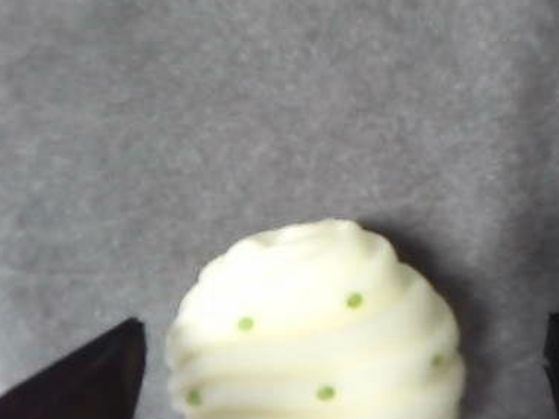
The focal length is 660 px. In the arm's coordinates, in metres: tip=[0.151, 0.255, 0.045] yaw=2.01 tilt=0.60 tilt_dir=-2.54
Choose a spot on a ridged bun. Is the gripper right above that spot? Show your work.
Ridged bun: pixel (317, 381)
Going straight down, the gripper lands at: (349, 339)
Error right in the picture ≈ -0.004 m
Error up in the picture ≈ -0.007 m
Picture right, in the arm's axes = (cos(yaw), sin(yaw)) = (cos(2.01), sin(2.01)) = (-0.425, 0.905)
Picture up, in the arm's axes = (-sin(yaw), cos(yaw)) = (-0.905, -0.425)
Move = error right · picture right + error up · picture up = -0.004 · (-0.425, 0.905) + (-0.007) · (-0.905, -0.425) = (0.008, -0.001) m
New position = tip + move = (0.151, 0.255) + (0.008, -0.001) = (0.159, 0.254) m
Length of the move = √(0.008² + (-0.001)²) = 0.008 m
Lined up (within 0.02 m)? 0.008 < 0.02, so yes
